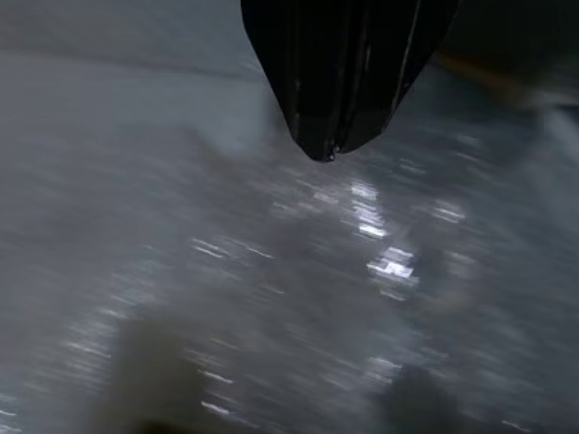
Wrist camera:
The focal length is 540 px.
Which is nearer in depth, point 356,123 or point 106,235? Return JSON. Answer: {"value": "point 356,123"}
Which is nearer in depth, point 357,79 or point 58,388? Return JSON. Answer: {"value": "point 357,79"}
How far from point 357,79 is point 16,81? (in centimeters) Return JSON. Answer: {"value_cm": 28.4}
Guess how far point 148,11 is from the lens. (in centimeters) Return JSON. Answer: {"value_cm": 30.6}
From where this photo was taken, how far away is point 108,367? (in centimeters) Return JSON. Answer: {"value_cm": 29.5}
